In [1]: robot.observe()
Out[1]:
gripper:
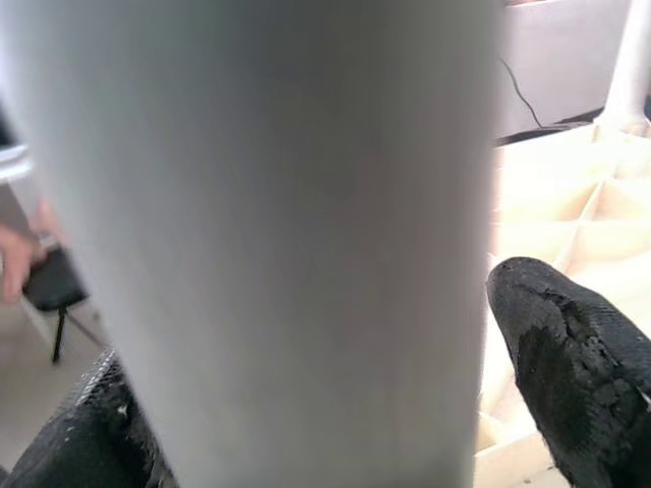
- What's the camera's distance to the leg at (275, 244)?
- 4.1 centimetres
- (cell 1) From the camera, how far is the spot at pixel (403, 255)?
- 4.4 centimetres
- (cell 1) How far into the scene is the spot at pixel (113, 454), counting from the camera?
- 6.0 centimetres
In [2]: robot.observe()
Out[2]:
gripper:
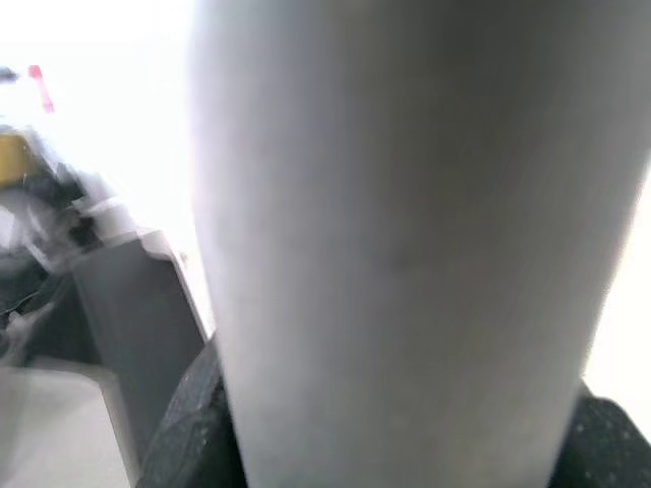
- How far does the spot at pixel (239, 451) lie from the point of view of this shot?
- 6.2 centimetres
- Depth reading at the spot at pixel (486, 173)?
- 4.0 centimetres
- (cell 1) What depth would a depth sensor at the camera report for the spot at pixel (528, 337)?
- 7.4 centimetres
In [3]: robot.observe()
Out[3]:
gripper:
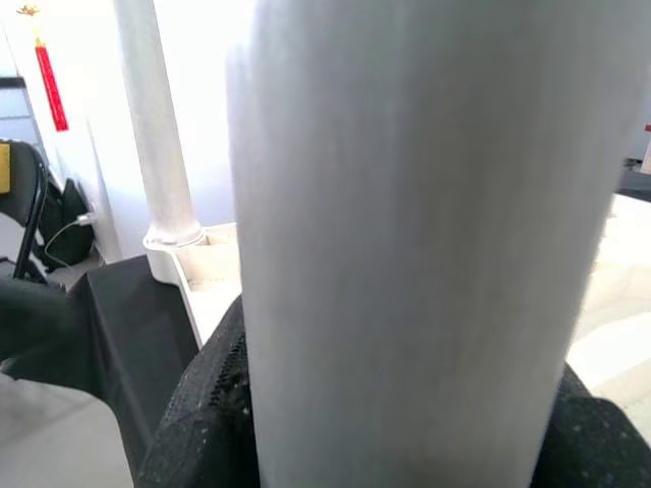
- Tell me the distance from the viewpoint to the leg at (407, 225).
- 4.5 centimetres
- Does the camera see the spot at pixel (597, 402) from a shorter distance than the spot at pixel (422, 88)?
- No
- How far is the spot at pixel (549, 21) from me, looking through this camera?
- 3.8 centimetres
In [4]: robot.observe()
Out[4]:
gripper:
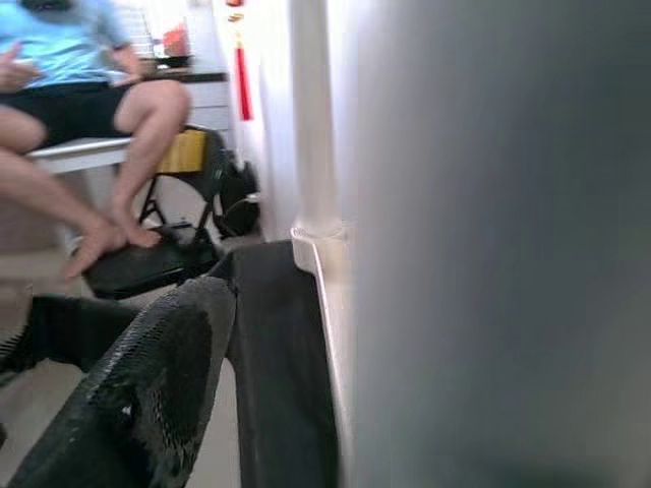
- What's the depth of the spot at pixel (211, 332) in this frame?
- 8.5 centimetres
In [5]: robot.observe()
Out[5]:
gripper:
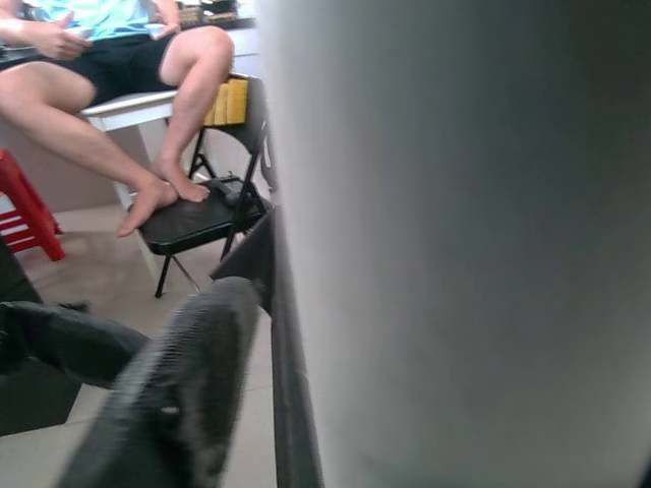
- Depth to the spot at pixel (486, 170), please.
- 4.6 centimetres
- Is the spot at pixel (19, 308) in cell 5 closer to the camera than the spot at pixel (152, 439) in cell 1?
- No
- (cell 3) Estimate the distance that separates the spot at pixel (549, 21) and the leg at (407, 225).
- 2.3 centimetres
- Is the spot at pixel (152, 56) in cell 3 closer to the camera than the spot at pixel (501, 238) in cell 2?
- No
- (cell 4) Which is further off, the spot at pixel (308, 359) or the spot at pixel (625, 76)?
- The spot at pixel (308, 359)
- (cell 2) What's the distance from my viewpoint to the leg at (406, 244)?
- 4.3 centimetres
